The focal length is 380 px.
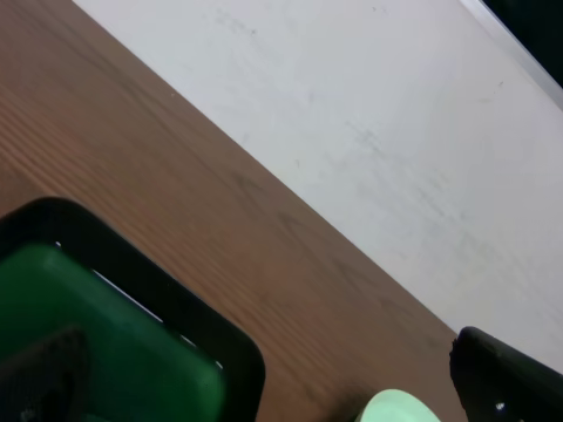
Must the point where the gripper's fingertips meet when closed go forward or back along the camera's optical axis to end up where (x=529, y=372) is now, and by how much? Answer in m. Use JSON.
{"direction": "back", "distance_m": 0.024}

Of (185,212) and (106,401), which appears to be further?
(185,212)

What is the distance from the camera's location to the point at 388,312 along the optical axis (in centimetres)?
58.0

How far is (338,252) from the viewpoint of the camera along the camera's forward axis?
60.8 cm

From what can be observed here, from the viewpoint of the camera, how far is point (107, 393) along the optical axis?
221mm

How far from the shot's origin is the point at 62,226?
0.251 m

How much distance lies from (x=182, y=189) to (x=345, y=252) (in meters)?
0.309

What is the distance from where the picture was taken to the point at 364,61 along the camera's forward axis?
1.820 ft

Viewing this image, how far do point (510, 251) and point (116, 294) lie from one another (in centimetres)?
64.1

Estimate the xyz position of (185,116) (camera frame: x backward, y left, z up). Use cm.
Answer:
(-56.5, 14.3, 14.1)

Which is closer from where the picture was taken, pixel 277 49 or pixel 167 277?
pixel 167 277

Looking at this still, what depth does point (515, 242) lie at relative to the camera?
2.128 feet

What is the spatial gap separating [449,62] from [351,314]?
1.240ft

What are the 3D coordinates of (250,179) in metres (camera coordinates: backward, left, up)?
(-0.566, 0.047, 0.046)

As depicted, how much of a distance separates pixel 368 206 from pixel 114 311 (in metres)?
0.479

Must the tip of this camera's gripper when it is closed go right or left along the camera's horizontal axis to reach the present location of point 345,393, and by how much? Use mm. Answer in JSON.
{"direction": "right", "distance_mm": 67}

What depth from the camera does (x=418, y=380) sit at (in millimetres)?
498

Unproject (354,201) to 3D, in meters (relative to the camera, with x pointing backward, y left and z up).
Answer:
(-0.651, -0.124, 0.017)

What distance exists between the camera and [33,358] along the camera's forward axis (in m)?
0.072

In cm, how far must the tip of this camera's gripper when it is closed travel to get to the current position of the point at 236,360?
19.8

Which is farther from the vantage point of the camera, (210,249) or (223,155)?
(223,155)

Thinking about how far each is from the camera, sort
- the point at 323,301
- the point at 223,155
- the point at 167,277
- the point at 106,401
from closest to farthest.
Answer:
the point at 106,401, the point at 167,277, the point at 323,301, the point at 223,155

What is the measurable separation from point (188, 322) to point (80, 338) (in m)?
0.189

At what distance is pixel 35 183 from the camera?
0.292m

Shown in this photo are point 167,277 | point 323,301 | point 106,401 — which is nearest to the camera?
point 106,401

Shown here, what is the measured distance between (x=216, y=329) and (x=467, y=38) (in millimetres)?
512

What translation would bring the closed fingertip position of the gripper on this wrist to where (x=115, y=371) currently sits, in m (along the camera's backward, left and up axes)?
(-0.138, 0.100, -0.066)
